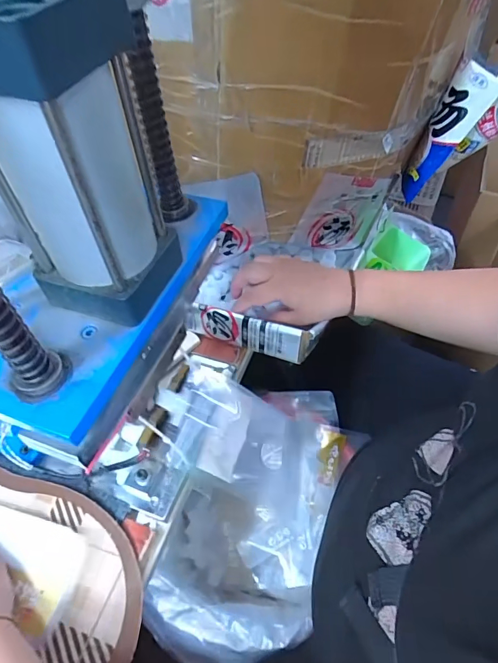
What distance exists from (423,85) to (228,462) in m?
0.461

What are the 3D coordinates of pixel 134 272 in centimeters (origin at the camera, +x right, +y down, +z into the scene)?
(-7.4, -3.8, 27.1)

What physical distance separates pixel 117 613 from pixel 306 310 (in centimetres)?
36.0

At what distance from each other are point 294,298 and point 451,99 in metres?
0.316

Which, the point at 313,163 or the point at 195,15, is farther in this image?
the point at 313,163

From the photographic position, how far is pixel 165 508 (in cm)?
43.7

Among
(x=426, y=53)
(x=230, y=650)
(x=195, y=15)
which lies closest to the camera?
(x=195, y=15)

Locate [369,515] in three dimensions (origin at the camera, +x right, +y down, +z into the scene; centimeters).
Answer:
(10.7, 16.2, 37.0)

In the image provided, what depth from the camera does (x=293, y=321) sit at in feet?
1.705

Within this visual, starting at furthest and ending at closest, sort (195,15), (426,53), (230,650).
(230,650) → (426,53) → (195,15)

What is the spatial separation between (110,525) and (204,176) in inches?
14.92

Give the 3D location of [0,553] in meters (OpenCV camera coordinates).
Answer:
(-0.239, 0.214, 0.405)

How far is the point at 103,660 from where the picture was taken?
35.8 cm

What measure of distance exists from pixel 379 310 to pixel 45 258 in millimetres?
361

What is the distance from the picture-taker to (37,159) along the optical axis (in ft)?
0.669

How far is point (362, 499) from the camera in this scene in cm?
40.1

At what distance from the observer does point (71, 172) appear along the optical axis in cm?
19.9

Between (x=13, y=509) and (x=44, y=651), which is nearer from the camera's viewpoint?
(x=44, y=651)

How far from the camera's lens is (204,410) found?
0.450m

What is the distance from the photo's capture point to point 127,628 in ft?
1.230

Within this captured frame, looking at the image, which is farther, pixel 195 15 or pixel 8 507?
pixel 8 507

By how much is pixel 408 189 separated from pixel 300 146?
217 millimetres

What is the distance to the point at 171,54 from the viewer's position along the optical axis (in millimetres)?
374
